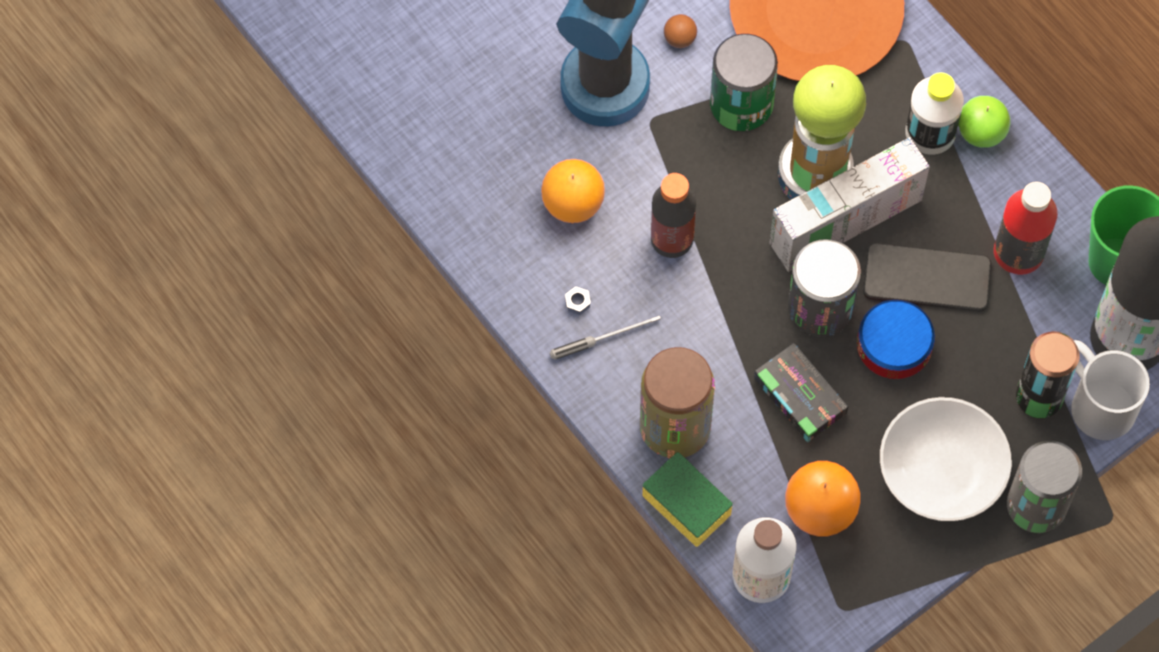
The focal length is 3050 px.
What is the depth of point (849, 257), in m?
3.358
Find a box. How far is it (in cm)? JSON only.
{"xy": [800, 392], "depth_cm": 339.1}
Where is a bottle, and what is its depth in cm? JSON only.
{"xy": [935, 114], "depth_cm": 344.5}
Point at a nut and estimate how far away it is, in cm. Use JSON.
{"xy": [577, 294], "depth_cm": 345.5}
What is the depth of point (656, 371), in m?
3.268
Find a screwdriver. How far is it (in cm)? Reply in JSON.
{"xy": [591, 341], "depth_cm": 342.8}
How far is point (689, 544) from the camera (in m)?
3.349
